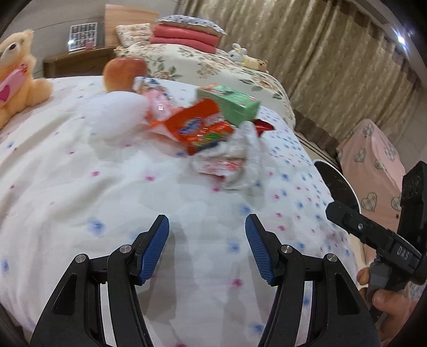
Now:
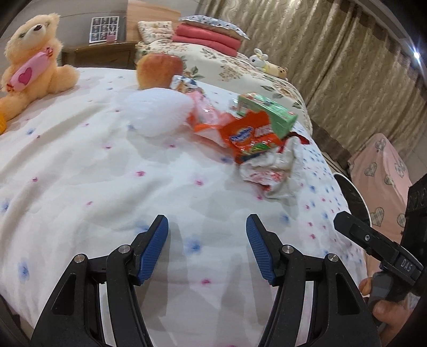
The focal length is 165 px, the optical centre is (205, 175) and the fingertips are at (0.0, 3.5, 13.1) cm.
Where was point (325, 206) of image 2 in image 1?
[300, 194]
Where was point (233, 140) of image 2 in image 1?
[182, 133]
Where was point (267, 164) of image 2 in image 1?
[218, 154]
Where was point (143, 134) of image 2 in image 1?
[102, 137]
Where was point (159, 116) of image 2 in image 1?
[112, 118]
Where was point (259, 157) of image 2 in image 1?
[211, 147]
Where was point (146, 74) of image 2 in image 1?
[110, 79]
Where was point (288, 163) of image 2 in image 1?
[243, 151]
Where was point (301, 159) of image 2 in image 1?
[258, 146]
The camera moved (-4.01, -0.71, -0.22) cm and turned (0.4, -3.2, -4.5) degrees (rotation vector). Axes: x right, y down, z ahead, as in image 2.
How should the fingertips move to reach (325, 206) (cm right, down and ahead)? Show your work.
In image 1: (300, 194)
Lens distortion: too large to triangulate
Depth ≈ 20.4 cm
Right of the camera ≈ 18.7 cm
Down from the camera ≈ 4.8 cm
Offset = (right, down, depth) − fingertips = (18.7, 4.8, 20.4) − (0.0, 3.5, 13.1) = (18.7, 1.3, 7.3) cm
Would the fingertips close on that exact spot? no
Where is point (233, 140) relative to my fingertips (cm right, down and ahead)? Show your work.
In image 1: (182, 133)
Lens distortion: small
Without the rotation = (182, 133) rotated by (-0.4, 3.2, 4.5) degrees = (195, 133)
Parallax in x = 195 − 233 = -38 px
Pixels from centre = 195 − 205 = -10 px
Depth = (focal length × move right − pixels from centre × move ahead) / parallax = (165 × (-4.01) − (-10) × (-0.22)) / (-38) = (-661.65 − 2.2) / (-38) = -663.85 / (-38) = 17.5 cm
Right of the camera ≈ 3.1 cm
Down from the camera ≈ -3.8 cm
Offset = (right, down, depth) − fingertips = (3.1, -3.8, 17.5) − (0.0, 3.5, 13.1) = (3.1, -7.3, 4.4) cm
Would the fingertips close on that exact spot? no
